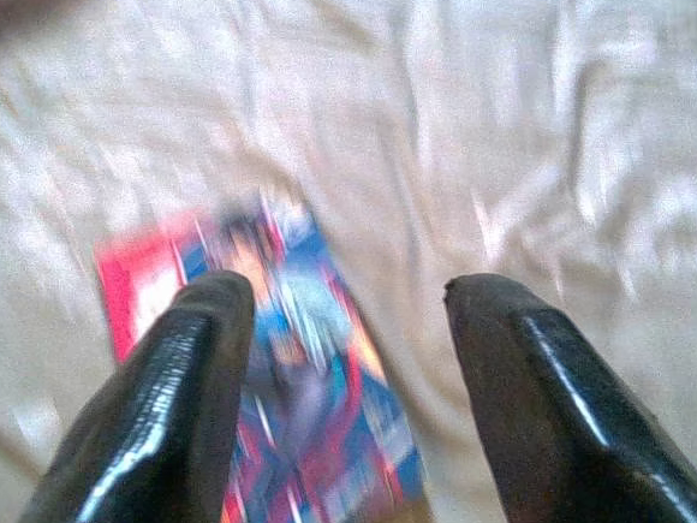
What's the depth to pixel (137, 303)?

about 30.9 cm

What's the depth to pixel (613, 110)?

about 41.6 cm

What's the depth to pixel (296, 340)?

about 29.6 cm

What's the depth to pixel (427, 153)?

about 38.5 cm

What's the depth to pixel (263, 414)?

about 27.5 cm

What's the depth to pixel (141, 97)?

about 39.7 cm

